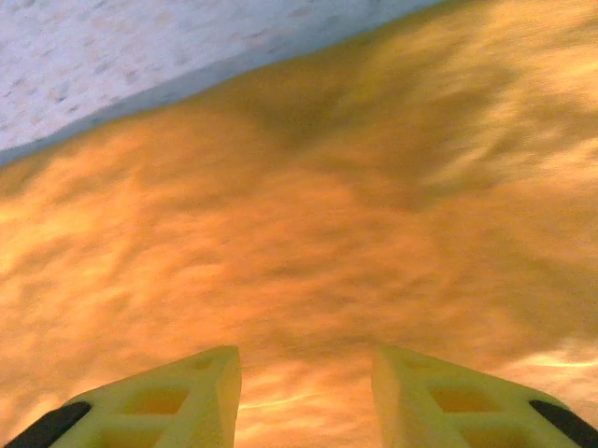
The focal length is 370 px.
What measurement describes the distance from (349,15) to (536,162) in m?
0.07

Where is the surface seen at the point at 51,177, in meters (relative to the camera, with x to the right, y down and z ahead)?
(-0.091, -0.018, 0.132)

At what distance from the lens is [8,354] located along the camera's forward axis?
0.556 feet

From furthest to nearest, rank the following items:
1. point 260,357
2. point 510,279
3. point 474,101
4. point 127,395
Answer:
point 260,357 > point 510,279 > point 474,101 > point 127,395

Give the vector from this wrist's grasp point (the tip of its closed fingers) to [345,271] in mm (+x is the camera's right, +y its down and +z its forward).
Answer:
(15, -19, 43)

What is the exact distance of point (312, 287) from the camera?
0.14m

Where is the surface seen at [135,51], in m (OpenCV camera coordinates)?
(-0.051, -0.055, 0.113)

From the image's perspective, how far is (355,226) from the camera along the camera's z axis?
0.422 feet

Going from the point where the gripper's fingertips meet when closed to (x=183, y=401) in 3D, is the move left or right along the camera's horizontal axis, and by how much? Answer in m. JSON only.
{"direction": "left", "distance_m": 0.022}

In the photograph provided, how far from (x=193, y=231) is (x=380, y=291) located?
74 millimetres

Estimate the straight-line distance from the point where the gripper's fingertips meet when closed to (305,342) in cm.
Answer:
5.9

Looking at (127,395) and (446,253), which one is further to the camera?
(446,253)

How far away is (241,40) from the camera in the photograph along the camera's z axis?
0.11 metres

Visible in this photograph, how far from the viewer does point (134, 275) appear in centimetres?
14.6

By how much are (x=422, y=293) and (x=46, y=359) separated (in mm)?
172

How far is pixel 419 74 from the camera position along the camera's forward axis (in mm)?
109

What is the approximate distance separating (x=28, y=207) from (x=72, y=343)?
6.6 cm

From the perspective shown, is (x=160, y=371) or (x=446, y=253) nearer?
(x=160, y=371)

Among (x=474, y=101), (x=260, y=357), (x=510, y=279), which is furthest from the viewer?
(x=260, y=357)

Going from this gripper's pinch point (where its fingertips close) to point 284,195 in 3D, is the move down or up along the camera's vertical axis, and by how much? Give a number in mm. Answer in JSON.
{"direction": "up", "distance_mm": 46}

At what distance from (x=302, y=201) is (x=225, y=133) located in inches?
1.33

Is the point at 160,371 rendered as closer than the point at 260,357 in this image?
Yes

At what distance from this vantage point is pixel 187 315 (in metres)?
0.15

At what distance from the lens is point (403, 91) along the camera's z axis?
0.11 metres

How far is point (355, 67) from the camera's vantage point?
10.9cm

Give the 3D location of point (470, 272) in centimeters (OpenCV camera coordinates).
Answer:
(6.2, 1.6, 13.2)

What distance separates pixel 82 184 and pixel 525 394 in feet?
0.47
